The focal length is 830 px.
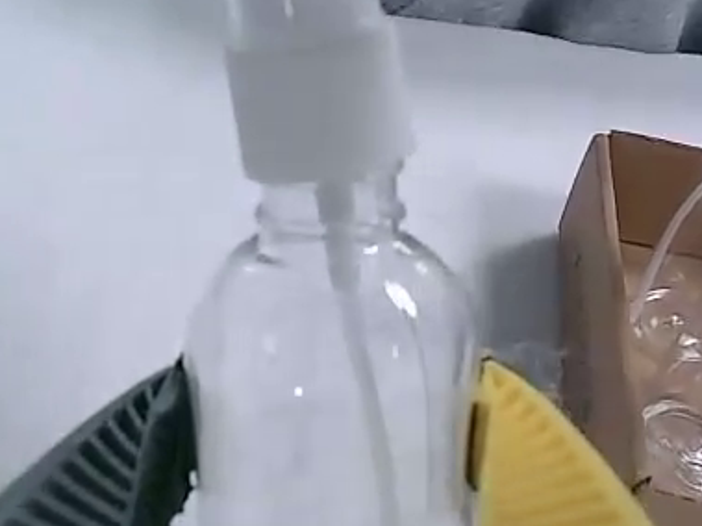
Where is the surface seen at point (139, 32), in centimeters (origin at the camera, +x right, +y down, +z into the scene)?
(-10.8, -11.8, 41.4)

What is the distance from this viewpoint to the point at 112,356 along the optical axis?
0.281 metres

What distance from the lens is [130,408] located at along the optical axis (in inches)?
4.41

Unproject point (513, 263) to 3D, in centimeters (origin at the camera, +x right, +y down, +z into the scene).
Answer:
(6.4, 0.0, 33.8)

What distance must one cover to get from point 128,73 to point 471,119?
166 millimetres

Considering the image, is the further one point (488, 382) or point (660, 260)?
point (660, 260)

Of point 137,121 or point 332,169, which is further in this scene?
point 137,121

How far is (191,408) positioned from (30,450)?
0.156m

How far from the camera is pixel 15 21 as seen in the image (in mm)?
407

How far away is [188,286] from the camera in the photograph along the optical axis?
0.307 meters

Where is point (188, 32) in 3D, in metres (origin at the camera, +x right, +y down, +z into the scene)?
(-0.084, -0.119, 0.420)

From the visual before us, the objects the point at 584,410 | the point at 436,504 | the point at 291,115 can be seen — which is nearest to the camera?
the point at 291,115

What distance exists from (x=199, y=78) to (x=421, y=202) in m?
0.127

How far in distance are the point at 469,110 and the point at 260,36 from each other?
320mm

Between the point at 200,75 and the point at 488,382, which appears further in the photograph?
the point at 200,75

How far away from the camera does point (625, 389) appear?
0.240 meters

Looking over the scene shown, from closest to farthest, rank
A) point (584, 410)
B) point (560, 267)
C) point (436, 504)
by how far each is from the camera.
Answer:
point (436, 504) → point (584, 410) → point (560, 267)

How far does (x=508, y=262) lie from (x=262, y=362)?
0.782ft

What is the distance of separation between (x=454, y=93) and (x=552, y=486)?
0.331 meters

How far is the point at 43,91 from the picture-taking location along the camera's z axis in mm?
372

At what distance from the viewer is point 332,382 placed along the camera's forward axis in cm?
11.0

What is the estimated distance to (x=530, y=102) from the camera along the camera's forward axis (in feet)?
1.365

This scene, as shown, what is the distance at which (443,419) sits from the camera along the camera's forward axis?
0.116 meters
